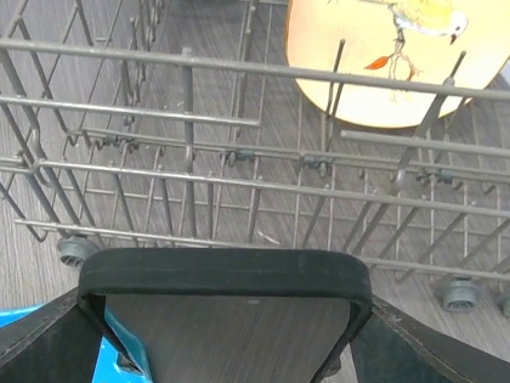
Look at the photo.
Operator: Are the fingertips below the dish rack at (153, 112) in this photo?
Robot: yes
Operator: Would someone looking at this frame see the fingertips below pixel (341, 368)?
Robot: no
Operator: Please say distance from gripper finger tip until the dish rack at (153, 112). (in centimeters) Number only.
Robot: 14.0
